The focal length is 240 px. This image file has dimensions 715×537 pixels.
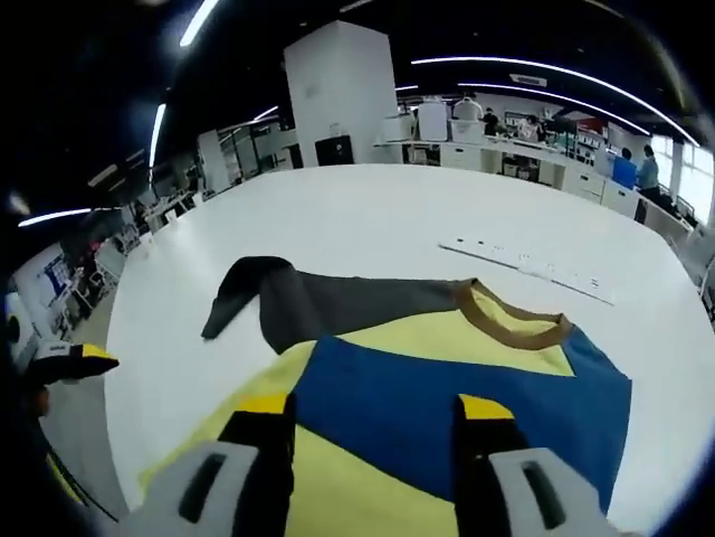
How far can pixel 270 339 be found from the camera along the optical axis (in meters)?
0.23

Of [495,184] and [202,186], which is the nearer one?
[495,184]

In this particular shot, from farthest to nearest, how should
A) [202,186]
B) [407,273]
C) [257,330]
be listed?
[202,186] > [407,273] > [257,330]

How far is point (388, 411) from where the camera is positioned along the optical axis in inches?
6.16

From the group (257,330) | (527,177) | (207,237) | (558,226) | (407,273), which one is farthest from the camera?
(527,177)

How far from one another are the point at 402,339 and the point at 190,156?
6234 mm

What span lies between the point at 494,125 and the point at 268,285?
5.94 meters

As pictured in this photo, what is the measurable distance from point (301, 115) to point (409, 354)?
3.20 meters

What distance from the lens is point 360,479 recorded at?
121 mm

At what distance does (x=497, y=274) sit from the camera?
27.5cm

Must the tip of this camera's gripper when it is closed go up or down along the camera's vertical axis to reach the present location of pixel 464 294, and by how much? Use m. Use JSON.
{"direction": "up", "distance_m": 0.048}

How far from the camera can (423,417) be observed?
5.87 inches

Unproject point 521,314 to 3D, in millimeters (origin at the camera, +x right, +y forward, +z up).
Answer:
(159, 209, -28)

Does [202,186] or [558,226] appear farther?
[202,186]

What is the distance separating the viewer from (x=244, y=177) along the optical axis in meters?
4.65

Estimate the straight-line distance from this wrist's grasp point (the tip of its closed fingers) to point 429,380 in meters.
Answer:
0.06

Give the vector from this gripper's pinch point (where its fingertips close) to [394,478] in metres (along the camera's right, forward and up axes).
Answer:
(0.006, -0.009, -0.071)

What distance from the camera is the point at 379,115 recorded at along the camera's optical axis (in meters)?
2.37

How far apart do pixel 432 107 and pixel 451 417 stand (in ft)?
7.74

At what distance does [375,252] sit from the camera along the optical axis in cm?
35.0

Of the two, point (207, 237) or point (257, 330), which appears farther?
point (207, 237)

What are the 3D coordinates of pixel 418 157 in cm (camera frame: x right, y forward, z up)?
(74.9, 314.8, 199.0)

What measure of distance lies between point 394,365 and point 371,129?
290.6cm

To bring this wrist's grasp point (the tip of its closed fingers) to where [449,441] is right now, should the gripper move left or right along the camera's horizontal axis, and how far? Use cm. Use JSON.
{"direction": "right", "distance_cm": 4.4}

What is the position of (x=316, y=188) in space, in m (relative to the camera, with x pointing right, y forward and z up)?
(-0.181, 0.748, 0.342)

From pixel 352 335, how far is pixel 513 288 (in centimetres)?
20.0

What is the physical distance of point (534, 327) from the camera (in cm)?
19.2
